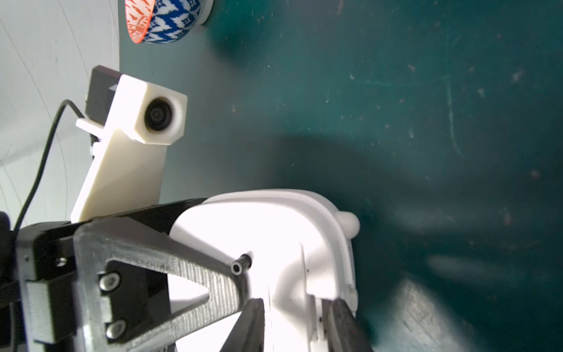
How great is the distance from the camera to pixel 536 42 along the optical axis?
0.261ft

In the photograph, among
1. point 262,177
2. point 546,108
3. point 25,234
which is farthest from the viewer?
point 262,177

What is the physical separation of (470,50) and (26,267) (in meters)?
0.210

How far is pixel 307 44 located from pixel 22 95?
2.035 feet

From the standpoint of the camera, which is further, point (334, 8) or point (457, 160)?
point (334, 8)

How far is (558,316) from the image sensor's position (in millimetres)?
75

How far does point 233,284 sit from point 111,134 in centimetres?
10.0

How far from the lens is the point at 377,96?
0.391ft

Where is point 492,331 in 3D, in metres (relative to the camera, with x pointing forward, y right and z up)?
(0.086, 0.079, -0.054)

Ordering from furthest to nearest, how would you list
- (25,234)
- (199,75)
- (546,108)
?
(199,75) → (25,234) → (546,108)

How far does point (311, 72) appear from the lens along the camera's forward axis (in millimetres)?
149

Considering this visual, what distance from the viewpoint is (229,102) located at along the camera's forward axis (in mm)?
217

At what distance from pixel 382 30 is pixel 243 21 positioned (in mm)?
128

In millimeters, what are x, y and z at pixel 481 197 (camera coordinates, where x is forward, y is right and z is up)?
(90, 76, -8)

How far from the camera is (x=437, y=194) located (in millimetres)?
100

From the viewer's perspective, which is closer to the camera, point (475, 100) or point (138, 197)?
point (475, 100)

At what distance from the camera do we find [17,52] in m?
0.470

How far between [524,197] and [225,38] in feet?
0.759

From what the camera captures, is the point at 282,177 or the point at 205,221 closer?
the point at 205,221

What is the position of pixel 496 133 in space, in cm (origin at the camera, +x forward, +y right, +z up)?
(8.7, 8.0, 1.5)

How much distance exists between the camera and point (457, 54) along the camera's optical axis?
9.6 cm

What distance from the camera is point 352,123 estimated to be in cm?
12.9

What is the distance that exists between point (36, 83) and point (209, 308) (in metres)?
0.645
